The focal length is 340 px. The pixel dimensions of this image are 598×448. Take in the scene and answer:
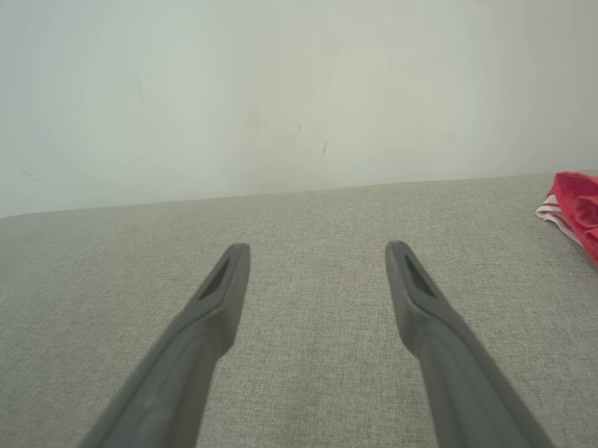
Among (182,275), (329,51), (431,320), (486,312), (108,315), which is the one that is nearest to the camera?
(431,320)

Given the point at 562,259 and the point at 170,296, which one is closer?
the point at 562,259

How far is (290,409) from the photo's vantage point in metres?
0.16

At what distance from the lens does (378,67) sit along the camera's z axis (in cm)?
45.0

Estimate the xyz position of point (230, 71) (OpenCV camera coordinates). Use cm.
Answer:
(-9.3, -21.3, 49.9)

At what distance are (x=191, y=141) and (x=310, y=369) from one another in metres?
0.47

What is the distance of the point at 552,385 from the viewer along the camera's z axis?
0.461 feet

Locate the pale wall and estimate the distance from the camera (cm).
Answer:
[302,71], 47.6 cm

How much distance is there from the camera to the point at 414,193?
1.091ft

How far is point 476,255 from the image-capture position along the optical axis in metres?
0.22

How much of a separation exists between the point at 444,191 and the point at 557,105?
0.24 meters

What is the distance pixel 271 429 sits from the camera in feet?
0.50

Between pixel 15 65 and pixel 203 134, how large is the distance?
0.32 metres

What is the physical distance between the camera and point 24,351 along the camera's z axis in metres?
0.23

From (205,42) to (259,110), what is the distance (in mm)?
111

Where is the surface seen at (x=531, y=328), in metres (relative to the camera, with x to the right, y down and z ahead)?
(0.124, 0.055, 0.167)

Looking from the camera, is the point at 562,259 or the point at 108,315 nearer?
the point at 562,259

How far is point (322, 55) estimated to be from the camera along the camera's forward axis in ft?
1.51
